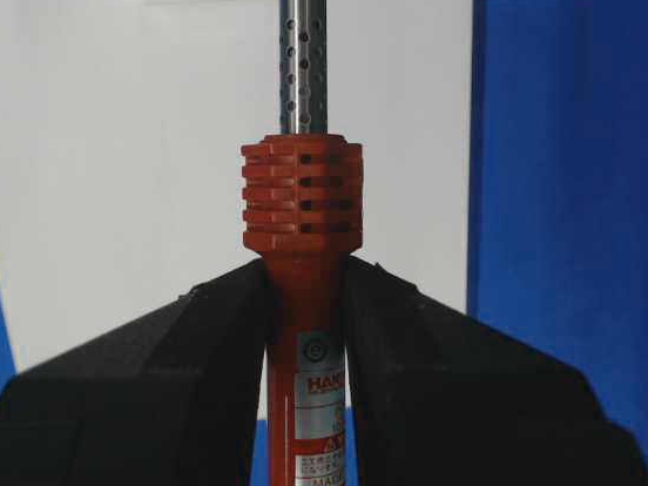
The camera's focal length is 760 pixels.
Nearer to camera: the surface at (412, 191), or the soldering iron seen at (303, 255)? The soldering iron seen at (303, 255)
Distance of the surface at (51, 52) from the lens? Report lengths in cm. 32.4 centimetres
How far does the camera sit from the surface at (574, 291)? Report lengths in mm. 406 millimetres
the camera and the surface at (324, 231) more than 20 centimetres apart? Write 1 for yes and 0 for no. 0
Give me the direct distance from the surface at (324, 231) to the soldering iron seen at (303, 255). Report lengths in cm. 0.6 centimetres
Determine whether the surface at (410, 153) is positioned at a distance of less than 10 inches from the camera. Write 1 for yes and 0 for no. 0
